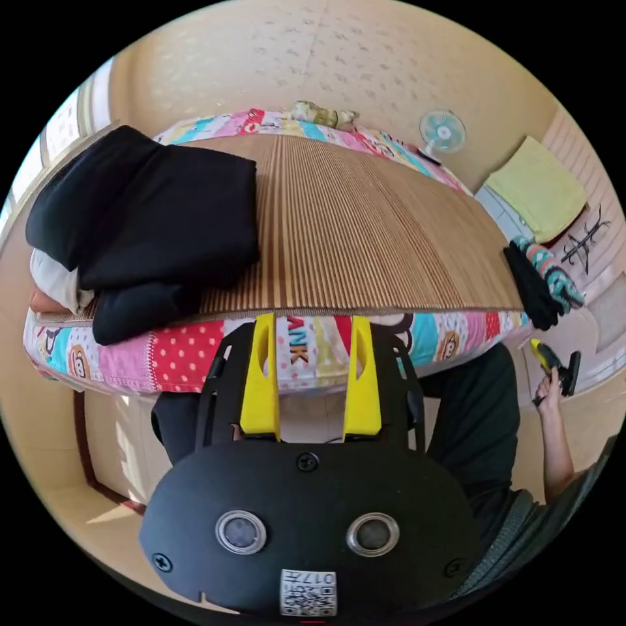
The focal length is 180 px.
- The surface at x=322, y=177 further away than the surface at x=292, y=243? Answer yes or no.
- yes
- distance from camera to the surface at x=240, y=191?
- 292 mm
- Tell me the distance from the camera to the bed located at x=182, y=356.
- 231 mm
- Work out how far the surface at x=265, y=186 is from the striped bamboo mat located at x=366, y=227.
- 289 mm
